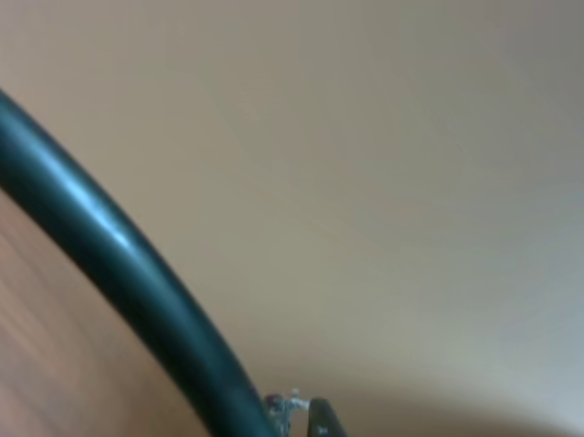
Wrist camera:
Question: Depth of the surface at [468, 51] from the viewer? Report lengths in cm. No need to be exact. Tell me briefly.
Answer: Looks like 51cm.

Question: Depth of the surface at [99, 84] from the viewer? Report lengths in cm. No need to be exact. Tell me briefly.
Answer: Looks like 58cm.

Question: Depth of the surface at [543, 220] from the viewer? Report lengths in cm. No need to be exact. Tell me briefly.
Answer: Looks like 62cm.

